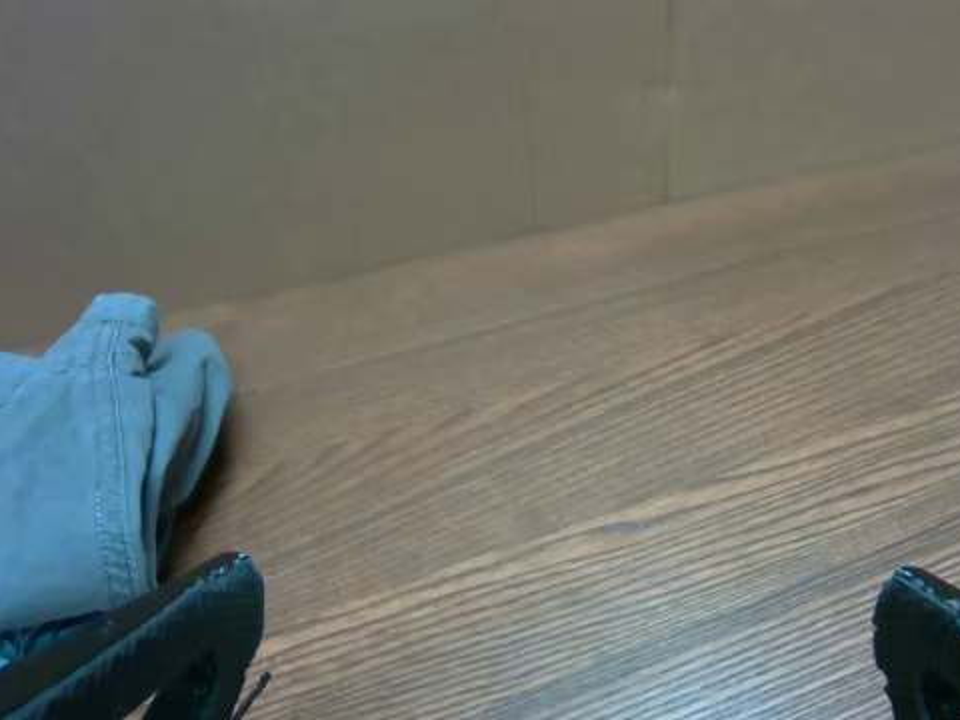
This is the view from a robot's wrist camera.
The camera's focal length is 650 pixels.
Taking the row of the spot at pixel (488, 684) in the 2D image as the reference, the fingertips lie above it.
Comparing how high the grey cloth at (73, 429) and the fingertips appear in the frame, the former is higher.
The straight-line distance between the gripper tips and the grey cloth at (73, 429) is 28.0 cm.
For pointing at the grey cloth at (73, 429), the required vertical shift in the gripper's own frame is down.
